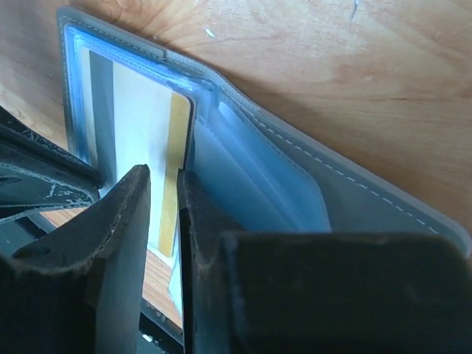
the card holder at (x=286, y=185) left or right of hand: right
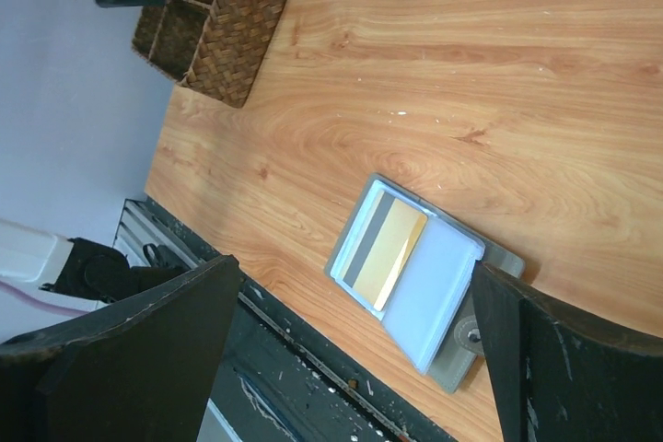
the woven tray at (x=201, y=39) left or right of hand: left
